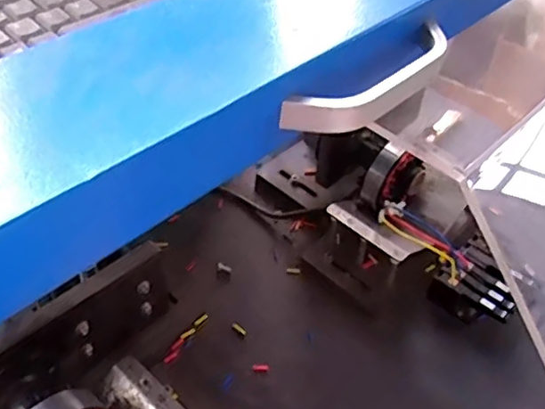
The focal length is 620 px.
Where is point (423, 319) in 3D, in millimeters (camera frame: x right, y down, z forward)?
(158, 119, 641)

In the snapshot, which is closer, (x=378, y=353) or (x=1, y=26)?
(x=1, y=26)

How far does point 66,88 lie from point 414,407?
1.443 feet

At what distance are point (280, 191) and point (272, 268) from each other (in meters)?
0.113

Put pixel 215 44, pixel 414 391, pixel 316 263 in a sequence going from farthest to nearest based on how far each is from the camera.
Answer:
pixel 316 263 > pixel 414 391 > pixel 215 44

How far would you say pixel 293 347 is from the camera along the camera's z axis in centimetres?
60.5

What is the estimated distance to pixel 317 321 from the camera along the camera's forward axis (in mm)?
620

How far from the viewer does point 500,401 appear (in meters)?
0.602

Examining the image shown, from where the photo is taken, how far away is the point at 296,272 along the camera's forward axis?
67.3 centimetres

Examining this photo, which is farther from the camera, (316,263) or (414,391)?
(316,263)

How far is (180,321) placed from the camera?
2.039ft

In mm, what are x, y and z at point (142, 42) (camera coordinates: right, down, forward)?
(-65, -82, 311)

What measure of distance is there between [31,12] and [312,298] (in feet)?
1.296

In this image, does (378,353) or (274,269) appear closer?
(378,353)

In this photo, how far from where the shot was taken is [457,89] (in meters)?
1.366

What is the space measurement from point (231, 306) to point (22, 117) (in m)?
0.406

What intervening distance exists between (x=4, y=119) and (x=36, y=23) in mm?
115

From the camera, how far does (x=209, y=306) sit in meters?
0.641

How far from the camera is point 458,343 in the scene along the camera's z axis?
24.96 inches

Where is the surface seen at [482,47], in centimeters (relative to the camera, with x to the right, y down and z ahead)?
(60.7, -45.2, 173.6)

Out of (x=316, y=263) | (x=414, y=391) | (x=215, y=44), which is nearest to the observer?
(x=215, y=44)

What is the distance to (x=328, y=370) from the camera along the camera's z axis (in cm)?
58.8

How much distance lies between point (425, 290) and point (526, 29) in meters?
1.200
